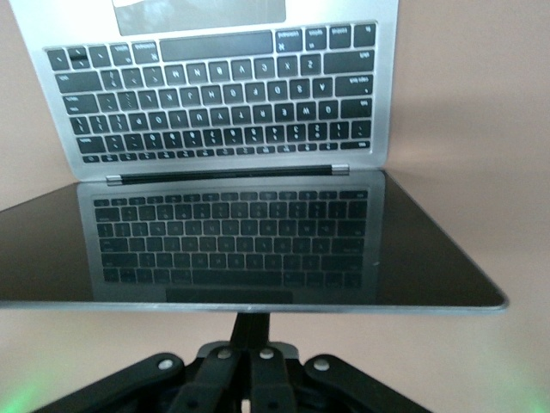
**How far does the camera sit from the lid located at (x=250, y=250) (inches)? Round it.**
7 in

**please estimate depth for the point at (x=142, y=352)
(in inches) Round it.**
17 in

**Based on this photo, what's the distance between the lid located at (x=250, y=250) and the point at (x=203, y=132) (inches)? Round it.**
6 in

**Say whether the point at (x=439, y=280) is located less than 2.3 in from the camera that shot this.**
no

